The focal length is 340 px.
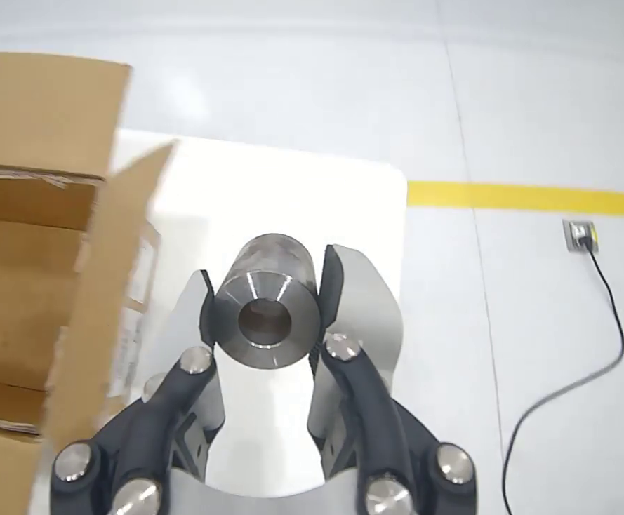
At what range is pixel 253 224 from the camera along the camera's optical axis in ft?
1.539

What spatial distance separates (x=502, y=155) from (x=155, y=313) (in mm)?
1314

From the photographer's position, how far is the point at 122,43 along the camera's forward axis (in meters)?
1.267

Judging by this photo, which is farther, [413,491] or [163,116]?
[163,116]

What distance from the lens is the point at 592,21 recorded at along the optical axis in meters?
1.564

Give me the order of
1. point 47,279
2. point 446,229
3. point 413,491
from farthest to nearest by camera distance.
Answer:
point 446,229
point 47,279
point 413,491

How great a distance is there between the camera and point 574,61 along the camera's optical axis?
1.471 meters

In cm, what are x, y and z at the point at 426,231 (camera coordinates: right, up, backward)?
(36.4, 6.5, -112.7)

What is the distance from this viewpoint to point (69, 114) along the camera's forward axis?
0.301 metres

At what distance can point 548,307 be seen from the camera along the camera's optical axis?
109.4cm

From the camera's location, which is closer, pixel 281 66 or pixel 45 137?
pixel 45 137

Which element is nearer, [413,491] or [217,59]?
[413,491]

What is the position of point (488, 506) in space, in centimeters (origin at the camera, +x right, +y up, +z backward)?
(46.1, -66.0, -88.8)

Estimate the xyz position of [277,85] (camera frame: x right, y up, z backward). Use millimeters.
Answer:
(-135, 636, -1272)

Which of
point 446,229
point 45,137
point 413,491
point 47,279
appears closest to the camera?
point 413,491

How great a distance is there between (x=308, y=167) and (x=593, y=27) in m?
1.920

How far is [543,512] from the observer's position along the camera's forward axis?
0.901 metres

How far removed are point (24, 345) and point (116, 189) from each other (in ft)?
0.892

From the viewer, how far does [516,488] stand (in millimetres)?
912

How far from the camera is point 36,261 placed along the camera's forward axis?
1.372ft

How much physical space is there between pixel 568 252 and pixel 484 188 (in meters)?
0.341

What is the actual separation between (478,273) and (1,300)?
1.164m

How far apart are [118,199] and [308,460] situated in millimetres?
358
